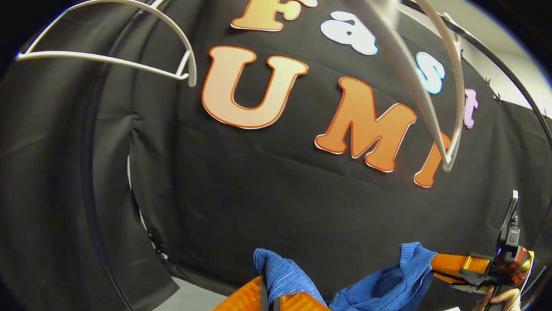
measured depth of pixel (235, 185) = 29.4 inches.
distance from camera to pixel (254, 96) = 25.7 inches.
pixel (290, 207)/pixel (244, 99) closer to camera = Pixel (244, 99).
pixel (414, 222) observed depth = 32.4 inches.
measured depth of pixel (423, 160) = 29.7 inches.
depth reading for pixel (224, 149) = 28.0 inches.
